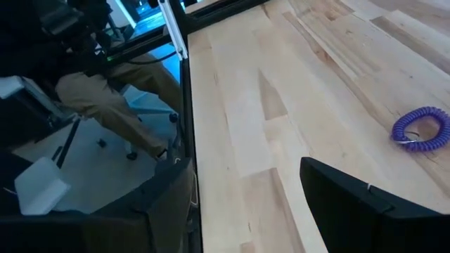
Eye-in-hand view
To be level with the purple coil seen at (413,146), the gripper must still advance 98 millimeters.
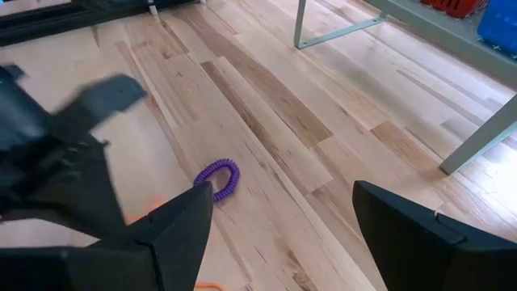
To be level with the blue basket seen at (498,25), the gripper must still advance 133 millimeters.
